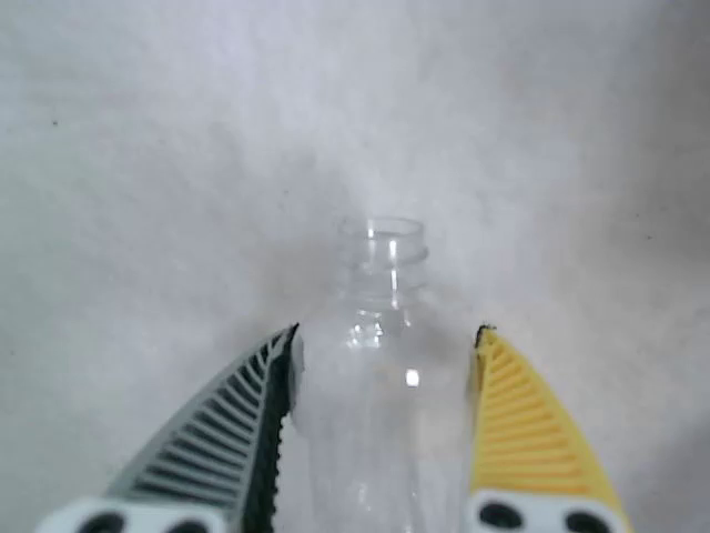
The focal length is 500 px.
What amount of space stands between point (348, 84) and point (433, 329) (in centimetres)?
6.6

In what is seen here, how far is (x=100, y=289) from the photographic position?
143 millimetres

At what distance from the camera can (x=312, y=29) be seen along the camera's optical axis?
124 mm

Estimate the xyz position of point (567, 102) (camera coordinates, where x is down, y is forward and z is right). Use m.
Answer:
(-0.041, 0.123, 0.051)

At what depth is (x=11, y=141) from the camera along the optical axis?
13.5 centimetres

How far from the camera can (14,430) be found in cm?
15.5

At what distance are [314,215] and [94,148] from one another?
6.1cm

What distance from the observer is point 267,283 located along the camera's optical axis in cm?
13.8

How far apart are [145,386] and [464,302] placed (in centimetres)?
9.6

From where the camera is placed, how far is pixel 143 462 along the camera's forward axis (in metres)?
0.08

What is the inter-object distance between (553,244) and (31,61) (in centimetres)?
14.4

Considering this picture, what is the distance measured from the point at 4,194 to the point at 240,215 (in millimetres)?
66

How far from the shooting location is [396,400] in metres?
0.13

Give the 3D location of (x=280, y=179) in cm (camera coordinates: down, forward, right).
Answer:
(-2.4, 13.2, -2.0)

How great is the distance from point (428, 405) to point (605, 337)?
0.05m

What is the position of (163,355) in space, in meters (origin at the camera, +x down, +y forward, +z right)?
(0.025, 0.146, -0.056)

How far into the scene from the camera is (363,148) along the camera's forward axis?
129mm

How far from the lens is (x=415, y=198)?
0.13 metres
